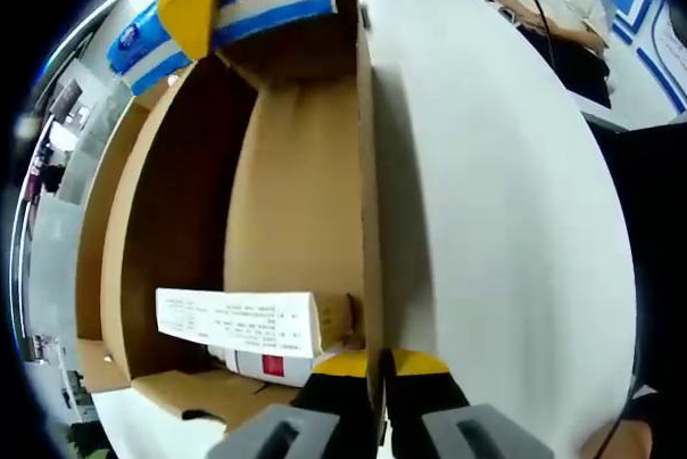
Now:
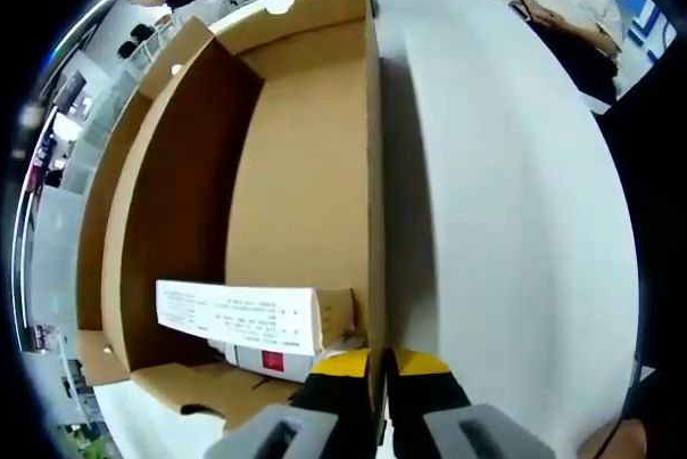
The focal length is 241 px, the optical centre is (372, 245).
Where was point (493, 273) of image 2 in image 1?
[487, 275]
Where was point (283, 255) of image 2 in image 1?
[281, 262]
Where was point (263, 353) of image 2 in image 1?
[263, 357]
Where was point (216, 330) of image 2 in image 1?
[216, 336]
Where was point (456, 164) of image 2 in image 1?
[449, 169]
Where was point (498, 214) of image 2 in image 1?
[491, 217]
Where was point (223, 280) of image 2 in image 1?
[222, 287]
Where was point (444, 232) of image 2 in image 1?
[438, 237]
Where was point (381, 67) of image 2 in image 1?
[373, 77]
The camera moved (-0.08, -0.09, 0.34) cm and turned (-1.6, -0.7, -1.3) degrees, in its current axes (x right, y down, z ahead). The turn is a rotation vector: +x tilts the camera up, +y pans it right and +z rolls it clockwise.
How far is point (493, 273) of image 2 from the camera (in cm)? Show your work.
In image 1: (487, 275)
Lens distortion: too large to triangulate
Estimated depth ≈ 14.3 cm
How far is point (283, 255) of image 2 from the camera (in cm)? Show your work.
In image 1: (281, 262)
Lens distortion: small
Without the rotation = (281, 262) rotated by (1.6, 0.7, 1.3) degrees = (284, 253)
Parallax in y = 253 − 255 = -2 px, too small to triangulate
Estimated depth ≈ 16.1 cm
